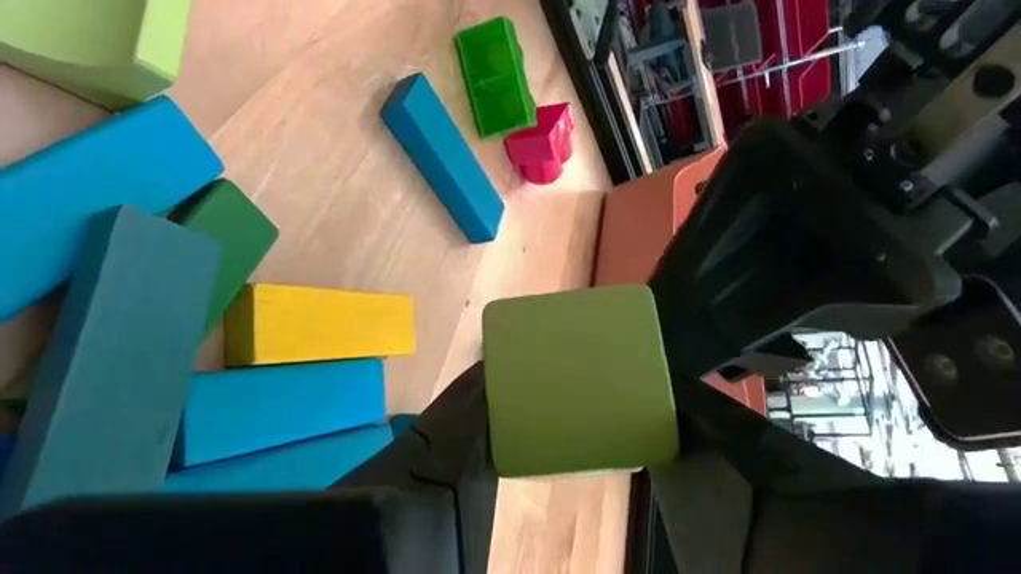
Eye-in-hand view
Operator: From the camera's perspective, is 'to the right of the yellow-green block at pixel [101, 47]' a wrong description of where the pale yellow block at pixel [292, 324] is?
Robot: No.
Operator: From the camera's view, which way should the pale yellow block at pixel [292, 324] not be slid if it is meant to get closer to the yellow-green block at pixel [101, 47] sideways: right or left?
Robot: Right.
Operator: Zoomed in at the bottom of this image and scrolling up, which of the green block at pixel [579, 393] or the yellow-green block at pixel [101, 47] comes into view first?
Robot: The green block.
